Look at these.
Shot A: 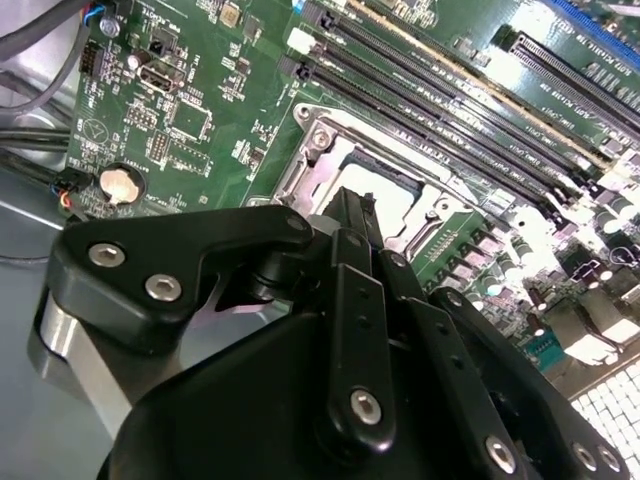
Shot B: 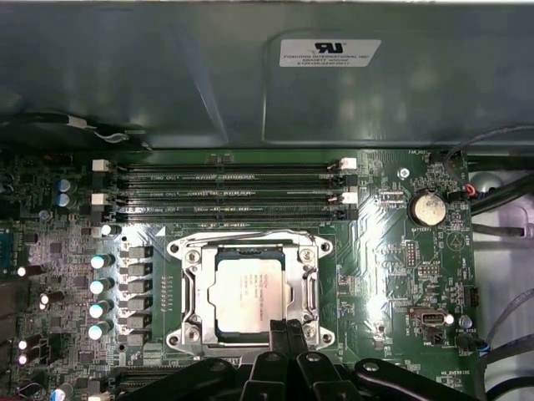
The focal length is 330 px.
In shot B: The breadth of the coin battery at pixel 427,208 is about 2.4cm.
